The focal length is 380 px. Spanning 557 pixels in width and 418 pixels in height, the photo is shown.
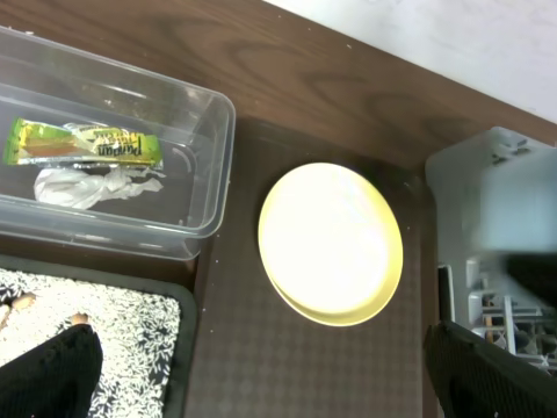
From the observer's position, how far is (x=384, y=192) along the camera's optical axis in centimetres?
50.4

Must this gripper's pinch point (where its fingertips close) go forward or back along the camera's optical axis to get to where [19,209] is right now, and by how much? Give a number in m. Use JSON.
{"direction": "forward", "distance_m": 0.174}

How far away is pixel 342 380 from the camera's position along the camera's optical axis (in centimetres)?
40.9

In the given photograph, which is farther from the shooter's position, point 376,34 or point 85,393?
point 376,34

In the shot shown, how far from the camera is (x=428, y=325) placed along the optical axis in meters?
0.475

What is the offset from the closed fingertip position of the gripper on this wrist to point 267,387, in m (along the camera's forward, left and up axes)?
(0.280, 0.006, -0.144)

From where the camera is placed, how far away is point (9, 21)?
0.377 metres

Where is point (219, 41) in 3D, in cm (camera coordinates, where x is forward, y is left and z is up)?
(47.4, 7.5, 21.3)

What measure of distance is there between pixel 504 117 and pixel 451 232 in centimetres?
30.9

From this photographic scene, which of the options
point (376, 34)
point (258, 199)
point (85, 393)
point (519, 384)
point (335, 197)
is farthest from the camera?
point (376, 34)

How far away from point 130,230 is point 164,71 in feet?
0.727

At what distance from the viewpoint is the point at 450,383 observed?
0.086 m

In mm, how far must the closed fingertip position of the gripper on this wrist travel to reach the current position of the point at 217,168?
243

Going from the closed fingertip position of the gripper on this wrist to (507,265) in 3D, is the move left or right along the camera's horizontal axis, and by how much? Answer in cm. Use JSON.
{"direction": "right", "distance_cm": 14.7}

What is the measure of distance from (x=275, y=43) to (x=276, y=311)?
349 millimetres

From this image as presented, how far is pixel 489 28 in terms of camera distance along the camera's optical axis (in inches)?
21.16

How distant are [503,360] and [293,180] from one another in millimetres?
374

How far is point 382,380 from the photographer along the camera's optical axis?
1.406 ft

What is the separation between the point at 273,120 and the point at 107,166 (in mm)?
210

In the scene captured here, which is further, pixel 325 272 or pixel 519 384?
pixel 325 272

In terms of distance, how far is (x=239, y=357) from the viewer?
37.2cm

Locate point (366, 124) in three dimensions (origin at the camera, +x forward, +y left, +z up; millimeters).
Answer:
(530, -121, 117)

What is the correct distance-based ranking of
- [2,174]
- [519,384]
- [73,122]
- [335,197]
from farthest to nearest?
1. [335,197]
2. [73,122]
3. [2,174]
4. [519,384]

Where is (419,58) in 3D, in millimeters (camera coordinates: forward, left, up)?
(599, -220, 236)

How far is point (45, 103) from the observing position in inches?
14.22

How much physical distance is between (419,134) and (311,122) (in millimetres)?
182

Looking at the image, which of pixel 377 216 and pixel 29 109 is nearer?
pixel 29 109
